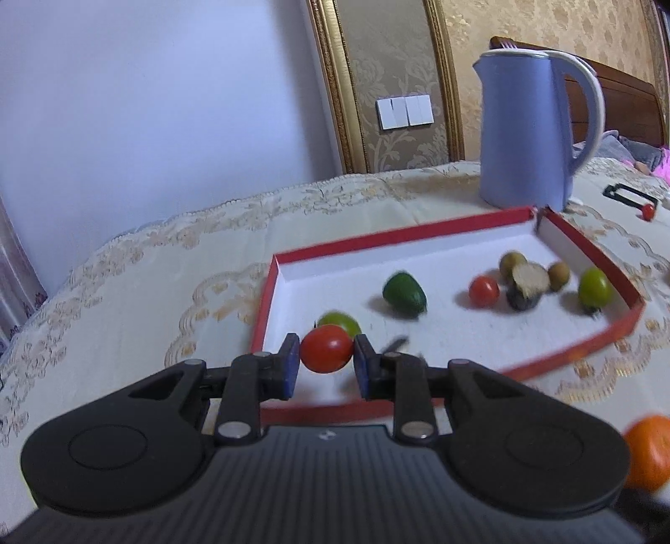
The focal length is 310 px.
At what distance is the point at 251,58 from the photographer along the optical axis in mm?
734

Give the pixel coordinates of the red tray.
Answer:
(624, 324)

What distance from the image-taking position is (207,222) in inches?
22.07

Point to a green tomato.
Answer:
(339, 321)

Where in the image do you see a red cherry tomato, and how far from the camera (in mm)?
(325,348), 134 mm

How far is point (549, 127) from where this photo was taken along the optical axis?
303 mm

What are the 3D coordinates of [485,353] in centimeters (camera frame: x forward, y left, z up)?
(20.5, -11.8, -6.7)

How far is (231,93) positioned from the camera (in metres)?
0.770

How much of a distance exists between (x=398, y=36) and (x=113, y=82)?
854 millimetres

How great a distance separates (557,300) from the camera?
224mm

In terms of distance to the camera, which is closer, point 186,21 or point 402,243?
point 402,243

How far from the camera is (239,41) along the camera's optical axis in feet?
2.301

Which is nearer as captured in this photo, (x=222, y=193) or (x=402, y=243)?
(x=402, y=243)

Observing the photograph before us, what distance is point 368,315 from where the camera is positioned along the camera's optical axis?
0.268 m

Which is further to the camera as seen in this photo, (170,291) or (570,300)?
(170,291)

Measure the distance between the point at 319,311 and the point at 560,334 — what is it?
0.216 metres

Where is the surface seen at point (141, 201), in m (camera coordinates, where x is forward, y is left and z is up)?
(0.838, 0.581, 0.195)

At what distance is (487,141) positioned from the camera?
383 millimetres

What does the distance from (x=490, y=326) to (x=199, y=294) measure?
313 mm

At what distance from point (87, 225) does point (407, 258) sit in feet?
3.343
